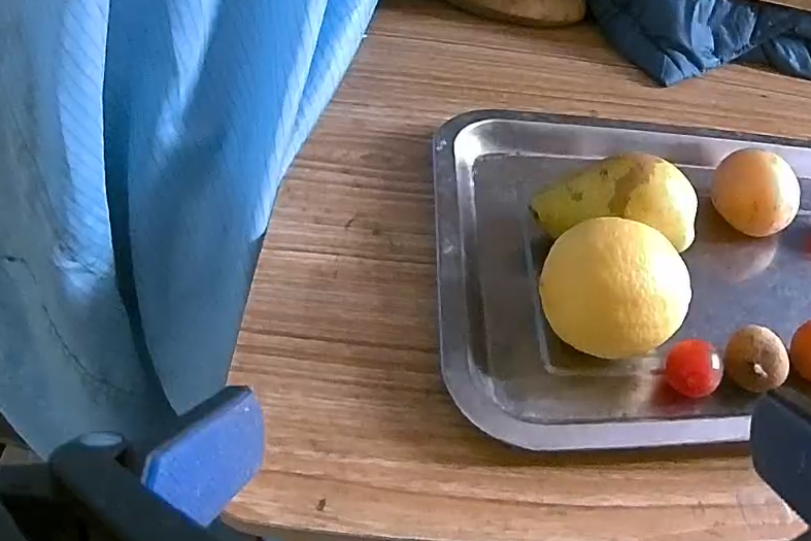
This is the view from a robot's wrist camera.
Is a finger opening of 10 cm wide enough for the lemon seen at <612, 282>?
yes
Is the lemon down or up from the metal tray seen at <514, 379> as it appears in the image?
up
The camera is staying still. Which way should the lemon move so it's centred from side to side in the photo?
left
